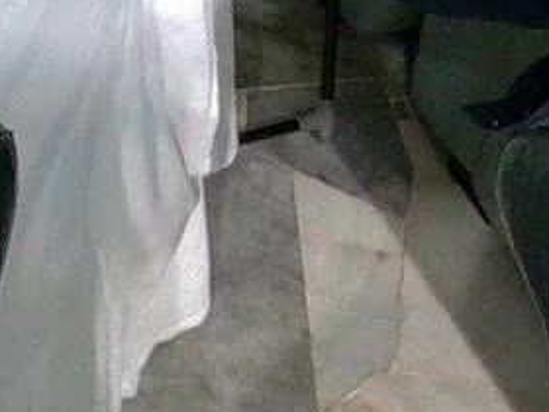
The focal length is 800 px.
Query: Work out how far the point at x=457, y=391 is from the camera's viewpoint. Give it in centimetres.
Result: Around 92.7 centimetres.
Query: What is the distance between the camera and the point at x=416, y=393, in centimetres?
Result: Around 91.2 centimetres.
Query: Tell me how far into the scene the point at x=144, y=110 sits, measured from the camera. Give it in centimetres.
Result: Around 41.8 centimetres.
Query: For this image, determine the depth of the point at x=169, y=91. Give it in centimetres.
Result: Around 44.1 centimetres.
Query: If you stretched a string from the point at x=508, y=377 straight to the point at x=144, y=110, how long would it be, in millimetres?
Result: Around 673 millimetres.
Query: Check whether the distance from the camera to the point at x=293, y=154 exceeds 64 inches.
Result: No.
